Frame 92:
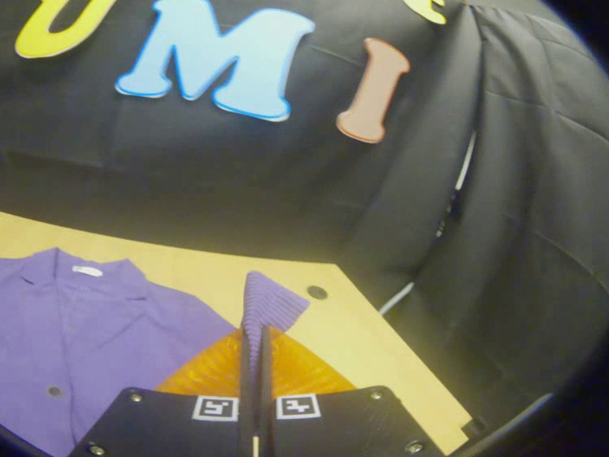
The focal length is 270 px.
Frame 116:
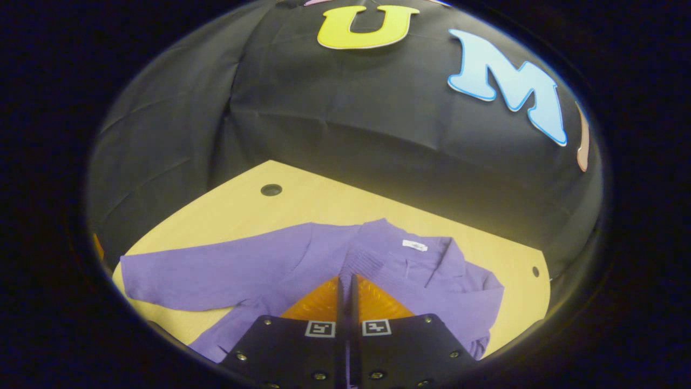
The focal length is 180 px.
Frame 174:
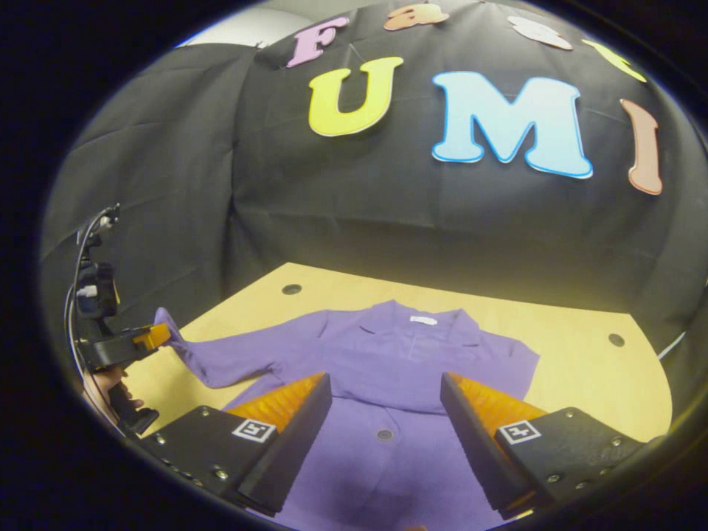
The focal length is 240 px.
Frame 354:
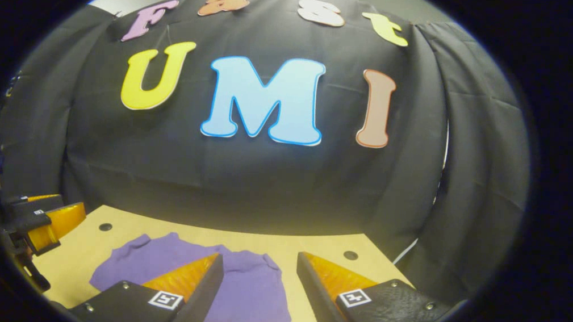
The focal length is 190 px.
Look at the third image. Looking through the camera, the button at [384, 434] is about 20.8 cm away.
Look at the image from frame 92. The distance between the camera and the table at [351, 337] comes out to 44.8 cm.
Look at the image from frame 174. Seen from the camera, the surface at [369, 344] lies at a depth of 39.0 cm.
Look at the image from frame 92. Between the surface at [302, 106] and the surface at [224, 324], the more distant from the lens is the surface at [302, 106].
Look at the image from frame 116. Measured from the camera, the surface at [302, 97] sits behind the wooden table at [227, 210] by 8.5 cm.
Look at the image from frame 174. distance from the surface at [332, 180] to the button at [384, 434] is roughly 65.5 cm
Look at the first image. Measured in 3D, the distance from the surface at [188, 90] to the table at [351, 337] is 61.6 cm.
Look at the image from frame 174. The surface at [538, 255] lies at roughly 41.1 cm from the camera.
